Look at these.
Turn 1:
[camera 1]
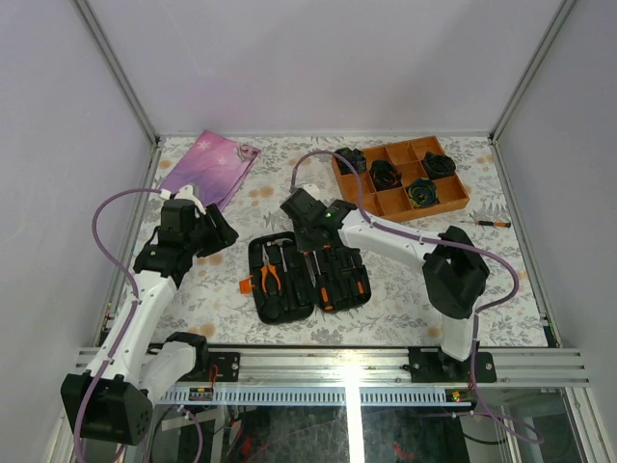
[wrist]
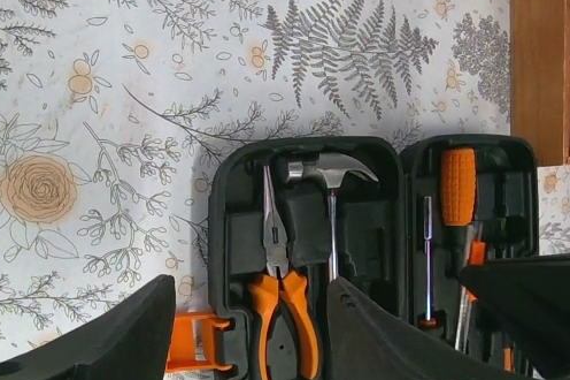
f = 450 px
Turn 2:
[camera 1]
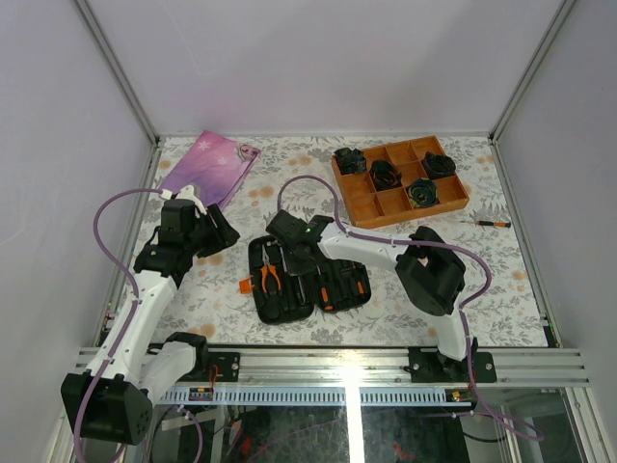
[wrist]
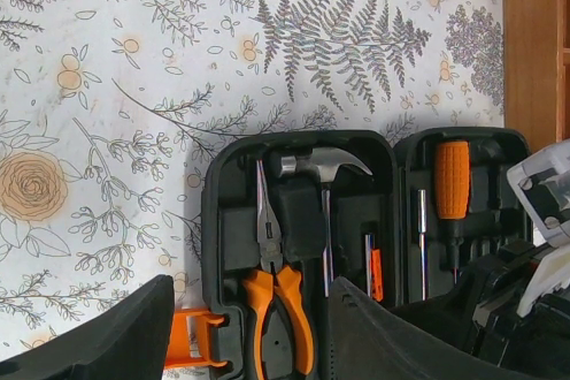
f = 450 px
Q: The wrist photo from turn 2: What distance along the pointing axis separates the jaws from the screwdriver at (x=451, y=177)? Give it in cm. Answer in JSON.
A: {"estimate_cm": 17.3}
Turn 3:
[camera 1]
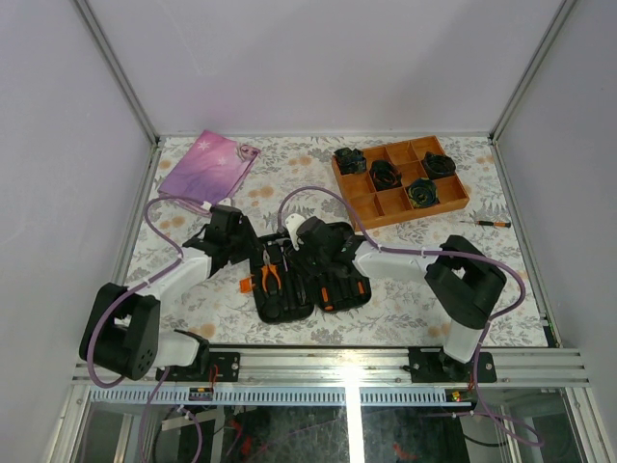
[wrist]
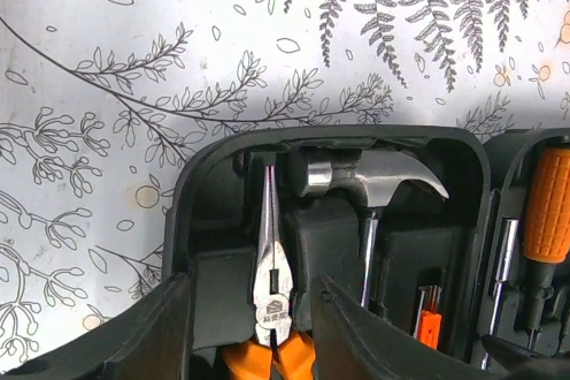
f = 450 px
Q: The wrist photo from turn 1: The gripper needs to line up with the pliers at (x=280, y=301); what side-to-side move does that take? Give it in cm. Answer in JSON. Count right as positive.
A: {"right_cm": 1.8}
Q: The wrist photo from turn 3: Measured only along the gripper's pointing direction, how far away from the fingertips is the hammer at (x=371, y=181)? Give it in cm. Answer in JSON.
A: {"estimate_cm": 4.9}
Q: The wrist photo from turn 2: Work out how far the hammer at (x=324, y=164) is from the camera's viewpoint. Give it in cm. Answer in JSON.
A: {"estimate_cm": 30.3}
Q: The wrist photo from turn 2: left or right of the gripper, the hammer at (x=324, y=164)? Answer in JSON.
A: {"estimate": "right"}
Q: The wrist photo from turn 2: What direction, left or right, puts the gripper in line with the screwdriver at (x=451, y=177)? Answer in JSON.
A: {"estimate": "right"}
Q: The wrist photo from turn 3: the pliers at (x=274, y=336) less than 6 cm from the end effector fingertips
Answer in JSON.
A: {"estimate": true}
